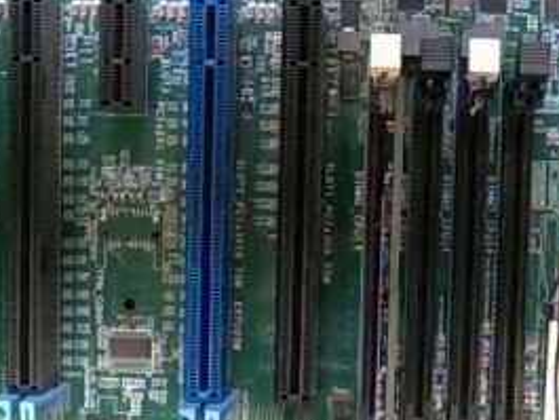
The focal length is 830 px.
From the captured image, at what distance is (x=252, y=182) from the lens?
0.634 feet

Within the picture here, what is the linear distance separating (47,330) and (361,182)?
80 millimetres

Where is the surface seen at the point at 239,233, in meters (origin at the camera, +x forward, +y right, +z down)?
(0.194, -0.009, 0.005)

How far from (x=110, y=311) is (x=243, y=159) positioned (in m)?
0.05

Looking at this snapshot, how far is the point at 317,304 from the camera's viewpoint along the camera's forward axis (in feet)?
0.62

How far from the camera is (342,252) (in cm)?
19.2

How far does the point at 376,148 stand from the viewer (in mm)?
188

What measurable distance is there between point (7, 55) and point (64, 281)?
0.05m

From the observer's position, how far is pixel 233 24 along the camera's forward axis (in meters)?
0.19

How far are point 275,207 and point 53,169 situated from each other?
5.2 centimetres

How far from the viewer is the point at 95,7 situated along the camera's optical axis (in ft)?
0.64

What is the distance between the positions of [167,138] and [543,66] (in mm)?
85

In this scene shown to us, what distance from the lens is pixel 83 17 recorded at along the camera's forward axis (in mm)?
196

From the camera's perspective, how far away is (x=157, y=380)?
196 millimetres

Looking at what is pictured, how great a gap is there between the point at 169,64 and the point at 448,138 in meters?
0.07

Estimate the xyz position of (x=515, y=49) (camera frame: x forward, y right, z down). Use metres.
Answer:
(0.188, 0.054, -0.036)

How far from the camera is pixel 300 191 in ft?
0.61

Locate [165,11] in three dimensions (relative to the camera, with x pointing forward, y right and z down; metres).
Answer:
(0.194, -0.026, -0.045)
